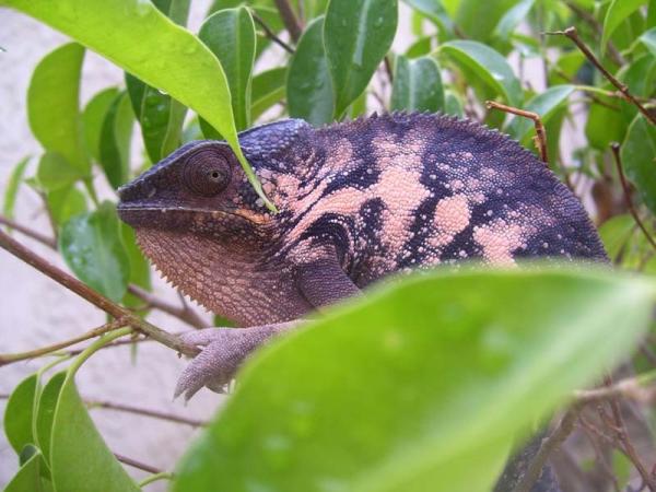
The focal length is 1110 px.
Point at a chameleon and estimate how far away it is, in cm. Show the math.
Location: (338, 218)
Endpoints: (144, 250), (567, 188)
Span in the image = sqrt((567 - 144)^2 + (250 - 188)^2) = 428 px
Physical span ≈ 8.3 cm
Distance = focal length * physical span / span in the image = 1110 * 8.3 / 428 = 21.5 cm
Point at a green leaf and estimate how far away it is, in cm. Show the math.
Location: (59, 104)
Endpoints: (55, 49), (71, 165)
Span in the image = sqrt((71 - 55)^2 + (165 - 49)^2) = 117 px
Physical span ≈ 2.7 cm
Distance = focal length * physical span / span in the image = 1110 * 2.7 / 117 = 25.6 cm
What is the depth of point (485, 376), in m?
0.116
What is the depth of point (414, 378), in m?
0.118
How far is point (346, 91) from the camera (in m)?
0.222
